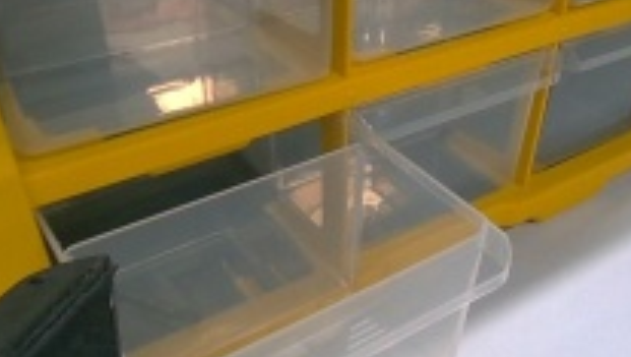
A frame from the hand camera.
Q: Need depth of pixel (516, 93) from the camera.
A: 30.3 cm
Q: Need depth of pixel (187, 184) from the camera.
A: 24.8 cm
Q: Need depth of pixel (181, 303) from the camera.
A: 24.6 cm
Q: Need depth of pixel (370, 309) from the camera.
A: 17.7 cm
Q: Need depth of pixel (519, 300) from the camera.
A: 32.3 cm
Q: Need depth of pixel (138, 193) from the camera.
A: 23.8 cm
